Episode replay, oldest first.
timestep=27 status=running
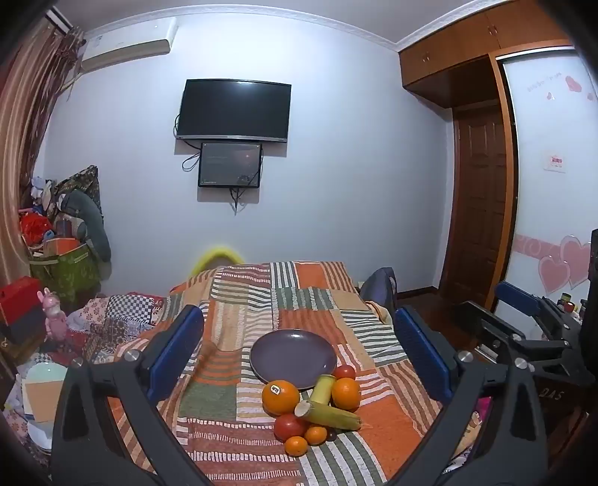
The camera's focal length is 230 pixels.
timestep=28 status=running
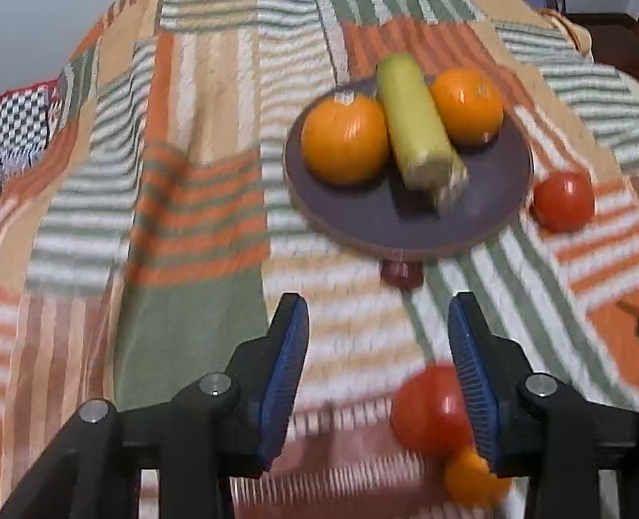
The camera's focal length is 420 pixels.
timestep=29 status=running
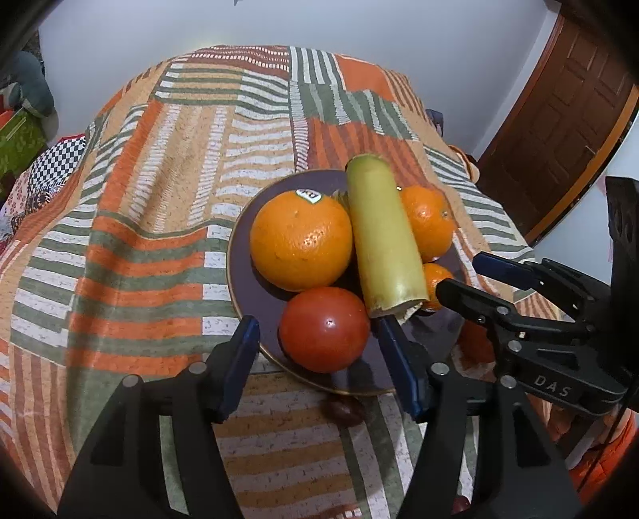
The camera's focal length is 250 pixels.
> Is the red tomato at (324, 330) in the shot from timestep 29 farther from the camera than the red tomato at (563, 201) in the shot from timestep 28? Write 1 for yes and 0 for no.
0
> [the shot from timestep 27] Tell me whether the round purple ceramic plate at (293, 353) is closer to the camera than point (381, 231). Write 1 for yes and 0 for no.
1
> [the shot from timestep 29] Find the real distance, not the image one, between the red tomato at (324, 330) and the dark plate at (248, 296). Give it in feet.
Approx. 0.2 feet.
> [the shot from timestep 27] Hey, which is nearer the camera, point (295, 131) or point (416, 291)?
Point (295, 131).
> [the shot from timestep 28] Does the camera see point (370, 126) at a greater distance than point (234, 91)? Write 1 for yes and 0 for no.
0
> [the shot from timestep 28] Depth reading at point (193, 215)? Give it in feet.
Approx. 1.0 feet.
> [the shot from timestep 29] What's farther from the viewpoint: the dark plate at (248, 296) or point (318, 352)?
The dark plate at (248, 296).
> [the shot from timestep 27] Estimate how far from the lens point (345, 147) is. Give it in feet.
Approx. 5.3 feet.
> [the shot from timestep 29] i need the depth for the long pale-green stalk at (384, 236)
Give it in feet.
Approx. 0.4 feet.
